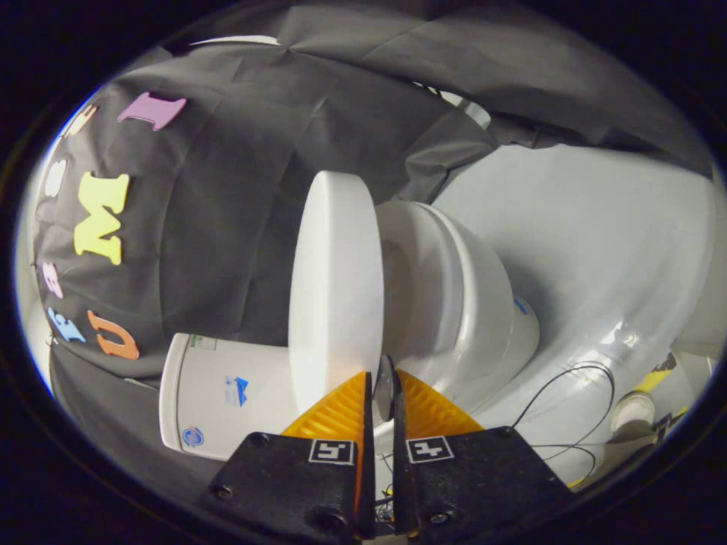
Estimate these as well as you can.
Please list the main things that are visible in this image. Toilet, gripper, black fabric, colourful letters, black cable
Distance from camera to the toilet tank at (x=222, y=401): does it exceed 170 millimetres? Yes.
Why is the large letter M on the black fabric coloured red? The letter M is yellow, not red.
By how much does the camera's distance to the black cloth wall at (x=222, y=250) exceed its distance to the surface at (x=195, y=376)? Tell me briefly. About 396 millimetres further away.
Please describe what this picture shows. A gripper with orange fingers is positioned in front of a white toilet, with black fabric and colourful letters in the background.
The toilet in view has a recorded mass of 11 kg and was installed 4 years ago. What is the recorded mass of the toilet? 11 kg
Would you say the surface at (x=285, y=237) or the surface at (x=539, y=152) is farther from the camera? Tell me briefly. The surface at (x=285, y=237), I'd say.
